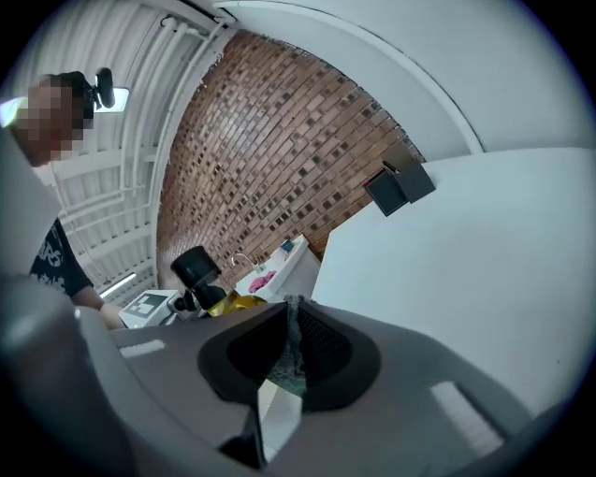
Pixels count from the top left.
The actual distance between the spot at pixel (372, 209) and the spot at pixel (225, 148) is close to 41 inches.
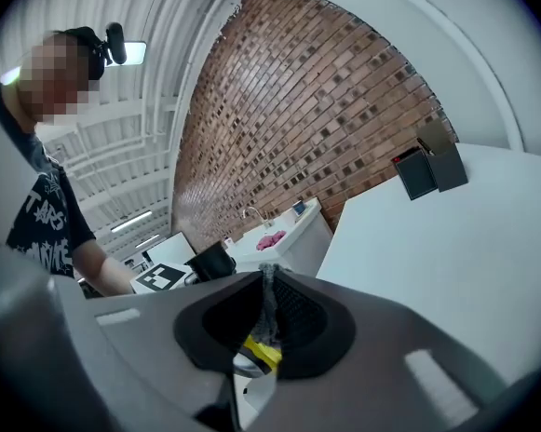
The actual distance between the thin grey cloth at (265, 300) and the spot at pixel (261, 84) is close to 43 inches.
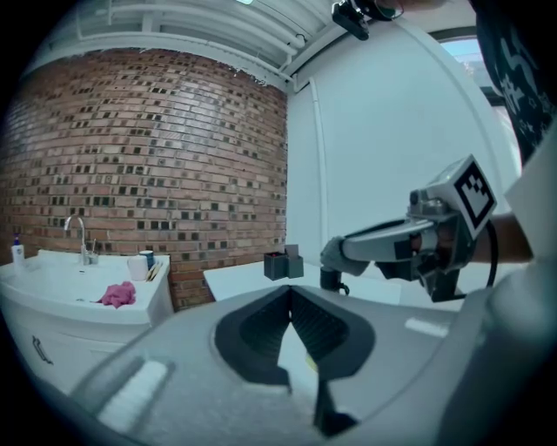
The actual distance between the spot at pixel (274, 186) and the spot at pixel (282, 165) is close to 8 inches.
